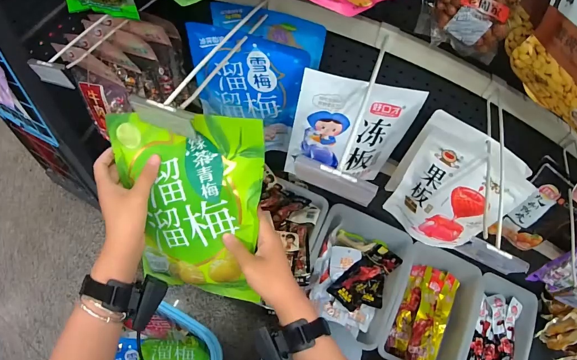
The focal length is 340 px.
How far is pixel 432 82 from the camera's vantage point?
536 millimetres

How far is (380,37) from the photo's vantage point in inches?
18.32

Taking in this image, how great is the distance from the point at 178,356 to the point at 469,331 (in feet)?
2.370

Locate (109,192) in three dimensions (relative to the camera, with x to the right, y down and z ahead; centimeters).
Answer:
(-20.6, 1.3, 36.0)

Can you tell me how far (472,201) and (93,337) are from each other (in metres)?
0.531

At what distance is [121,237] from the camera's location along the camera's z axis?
13.40 inches

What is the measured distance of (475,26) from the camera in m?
0.311

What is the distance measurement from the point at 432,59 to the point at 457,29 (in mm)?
141

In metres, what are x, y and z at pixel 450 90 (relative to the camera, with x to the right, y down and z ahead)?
(0.278, -0.151, 0.526)

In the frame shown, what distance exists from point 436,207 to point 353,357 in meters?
0.261

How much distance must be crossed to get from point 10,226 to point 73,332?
992mm

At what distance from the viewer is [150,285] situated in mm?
376

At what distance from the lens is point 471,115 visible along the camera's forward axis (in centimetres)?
53.8

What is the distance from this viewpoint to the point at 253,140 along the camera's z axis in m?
0.363

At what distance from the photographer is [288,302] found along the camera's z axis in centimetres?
37.5

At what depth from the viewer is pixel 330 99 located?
0.453m

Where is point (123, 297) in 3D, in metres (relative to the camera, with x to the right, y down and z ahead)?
(-0.182, 0.132, 0.336)

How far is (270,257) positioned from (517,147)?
0.479 metres
